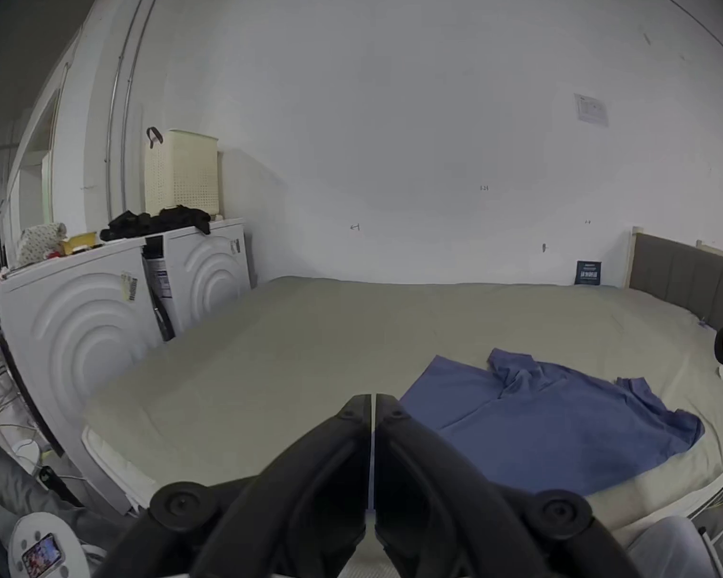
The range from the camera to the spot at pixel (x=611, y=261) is 107.9 centimeters.
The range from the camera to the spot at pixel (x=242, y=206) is 143.8 centimeters.
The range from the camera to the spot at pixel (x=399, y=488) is 7.3 centimeters.
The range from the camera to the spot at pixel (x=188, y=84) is 125.0 centimeters.
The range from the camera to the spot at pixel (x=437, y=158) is 116.4 centimeters.
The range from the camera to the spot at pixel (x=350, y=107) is 117.0 centimeters.
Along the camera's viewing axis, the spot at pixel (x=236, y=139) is 132.6 centimeters out.
